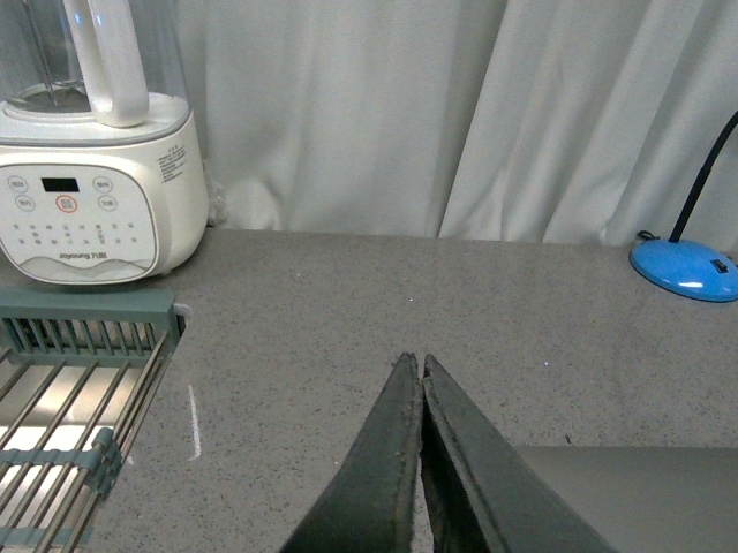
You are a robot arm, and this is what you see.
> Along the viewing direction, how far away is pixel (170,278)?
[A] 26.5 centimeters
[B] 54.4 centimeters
[B]
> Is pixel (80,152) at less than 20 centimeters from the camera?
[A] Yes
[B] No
[B]
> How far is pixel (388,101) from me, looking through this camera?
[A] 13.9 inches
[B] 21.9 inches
[B]
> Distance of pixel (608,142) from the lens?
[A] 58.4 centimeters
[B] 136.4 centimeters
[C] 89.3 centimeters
[A]
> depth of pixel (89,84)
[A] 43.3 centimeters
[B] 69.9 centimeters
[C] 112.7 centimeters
[A]
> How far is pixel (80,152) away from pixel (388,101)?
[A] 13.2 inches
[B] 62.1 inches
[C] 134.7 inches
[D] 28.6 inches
[A]
